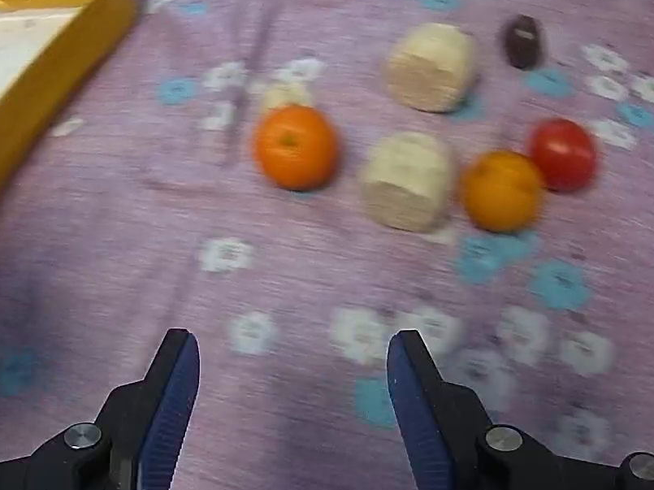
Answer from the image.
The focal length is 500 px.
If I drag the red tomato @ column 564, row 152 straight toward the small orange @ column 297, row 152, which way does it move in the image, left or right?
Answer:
Left
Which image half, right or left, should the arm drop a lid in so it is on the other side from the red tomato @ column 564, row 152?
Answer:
Left
